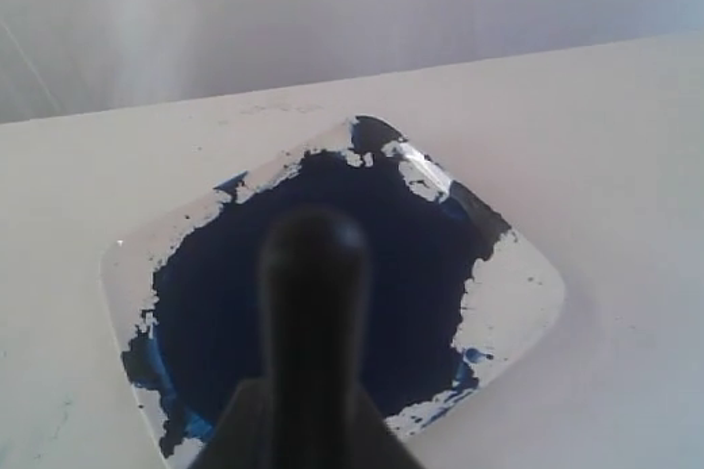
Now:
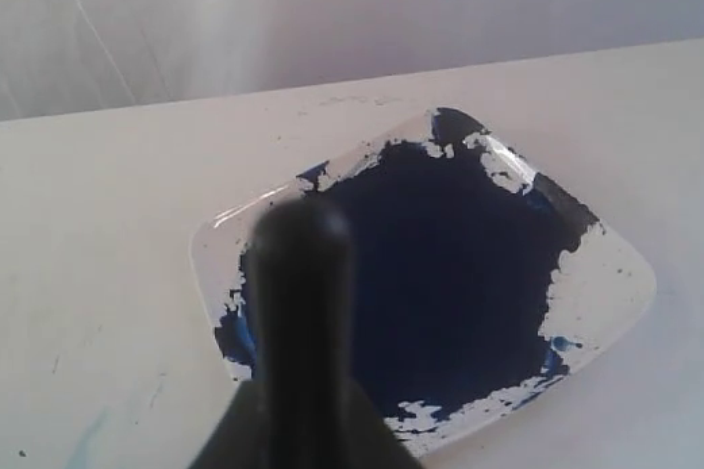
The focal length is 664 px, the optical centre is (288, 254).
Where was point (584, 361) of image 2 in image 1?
[494, 373]
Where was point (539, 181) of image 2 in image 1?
[455, 189]
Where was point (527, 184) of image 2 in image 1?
[443, 192]
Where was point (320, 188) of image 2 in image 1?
[239, 200]
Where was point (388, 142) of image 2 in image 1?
[307, 152]
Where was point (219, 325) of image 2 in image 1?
[127, 348]
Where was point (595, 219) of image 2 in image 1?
[507, 227]
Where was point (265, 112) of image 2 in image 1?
[186, 122]
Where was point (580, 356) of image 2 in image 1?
[490, 368]
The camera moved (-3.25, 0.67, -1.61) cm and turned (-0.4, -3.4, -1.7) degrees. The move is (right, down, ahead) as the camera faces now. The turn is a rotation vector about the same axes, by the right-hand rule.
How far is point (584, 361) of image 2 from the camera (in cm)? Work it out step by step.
Same point in image 1: (494, 373)
Lens distortion: small
With the camera's turn undone = (494, 373) rotated by (0.4, 3.4, 1.7) degrees = (534, 377)
Disparity in x = 534 - 584 = -50 px
Pixels from centre = 534 - 288 = 246 px
Depth = (focal length · move right - pixels from centre · move ahead) / disparity = (664 · (-3.25) - 246 · (-1.61)) / (-50) = (-2158 - (-396.06)) / (-50) = -1761.94 / (-50) = 35.2 cm
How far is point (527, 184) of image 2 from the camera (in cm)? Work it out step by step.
Same point in image 1: (443, 192)
Lens distortion: small
With the camera's turn undone = (443, 192) rotated by (0.4, 3.4, 1.7) degrees = (487, 192)
Disparity in x = 487 - 527 = -40 px
Pixels from centre = 487 - 288 = 199 px
Depth = (focal length · move right - pixels from centre · move ahead) / disparity = (664 · (-3.25) - 199 · (-1.61)) / (-40) = (-2158 - (-320.39)) / (-40) = -1837.61 / (-40) = 45.9 cm
